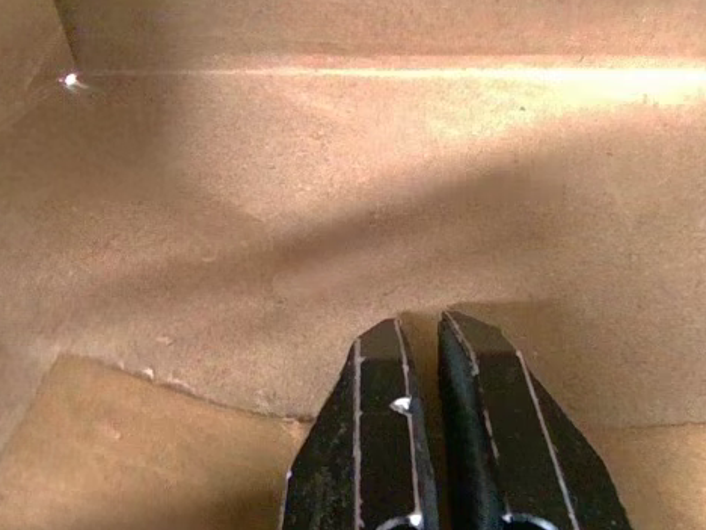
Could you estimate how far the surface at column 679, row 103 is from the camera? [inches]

5.6 in from the camera.

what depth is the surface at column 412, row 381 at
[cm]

About 7.7 cm from the camera.

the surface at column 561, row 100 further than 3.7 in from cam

yes

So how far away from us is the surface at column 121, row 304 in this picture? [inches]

Roughly 4.0 in.

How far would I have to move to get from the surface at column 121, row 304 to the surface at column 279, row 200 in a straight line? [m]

Close to 0.035 m.

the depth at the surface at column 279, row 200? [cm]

The depth is 11.7 cm.

